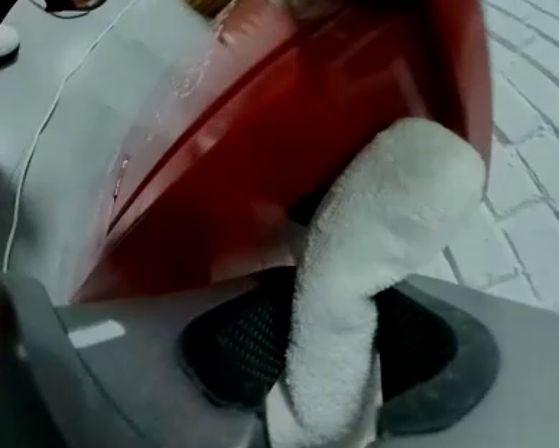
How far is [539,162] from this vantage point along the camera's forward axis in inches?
4.87

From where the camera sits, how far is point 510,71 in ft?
0.448

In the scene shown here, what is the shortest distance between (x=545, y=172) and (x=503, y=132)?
0.234 feet

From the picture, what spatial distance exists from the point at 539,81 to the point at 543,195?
6.53 inches

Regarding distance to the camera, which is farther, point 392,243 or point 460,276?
point 460,276

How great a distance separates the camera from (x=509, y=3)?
0.109 meters

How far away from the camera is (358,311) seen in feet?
0.262

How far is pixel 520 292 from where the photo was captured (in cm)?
13.6

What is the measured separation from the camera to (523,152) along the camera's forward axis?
137mm

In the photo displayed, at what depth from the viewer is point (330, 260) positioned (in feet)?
0.255

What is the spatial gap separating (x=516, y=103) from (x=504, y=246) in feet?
0.611

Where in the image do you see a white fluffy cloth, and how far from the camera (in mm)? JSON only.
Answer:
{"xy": [360, 260], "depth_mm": 74}

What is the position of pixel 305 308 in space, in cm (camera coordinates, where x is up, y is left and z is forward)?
(-3.2, -0.9, 8.4)

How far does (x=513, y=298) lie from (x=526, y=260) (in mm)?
40

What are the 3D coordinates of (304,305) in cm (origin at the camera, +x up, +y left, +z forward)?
(-3.1, -0.8, 8.4)

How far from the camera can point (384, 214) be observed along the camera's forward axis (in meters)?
0.068
